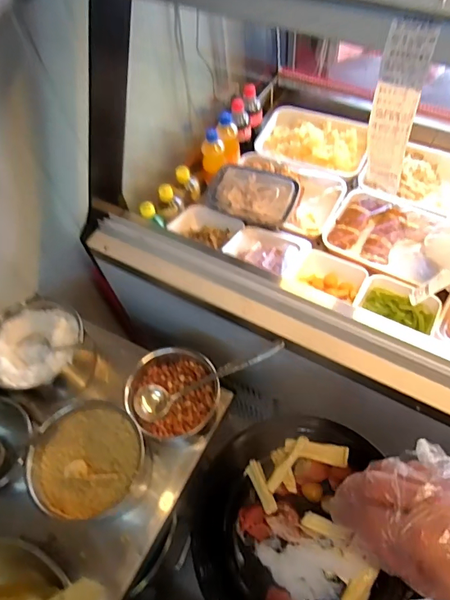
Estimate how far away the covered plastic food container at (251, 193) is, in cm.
103.6
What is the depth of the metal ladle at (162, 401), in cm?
72.0
